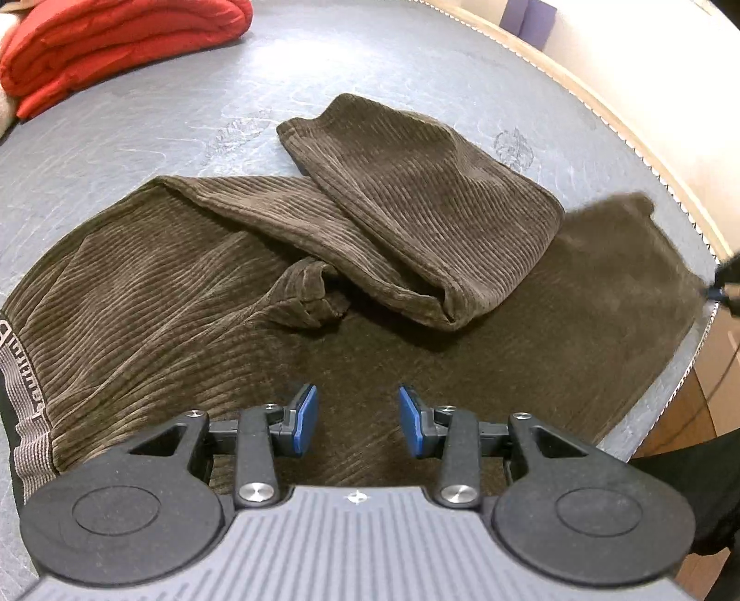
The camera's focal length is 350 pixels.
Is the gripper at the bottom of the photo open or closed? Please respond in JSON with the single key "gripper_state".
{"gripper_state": "open"}
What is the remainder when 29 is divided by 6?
The remainder is 5.
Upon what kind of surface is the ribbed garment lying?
It is lying on a grey, mattress-like surface with a faint pattern.
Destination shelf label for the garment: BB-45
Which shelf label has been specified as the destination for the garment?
Shelf label BB-45
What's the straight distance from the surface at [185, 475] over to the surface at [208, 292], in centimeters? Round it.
about 21 cm
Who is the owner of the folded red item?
Cannot be determined from the photo.
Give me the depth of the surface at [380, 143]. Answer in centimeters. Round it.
about 36 cm
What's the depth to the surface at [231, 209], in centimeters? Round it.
about 28 cm
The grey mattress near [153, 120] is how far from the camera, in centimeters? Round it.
about 39 cm
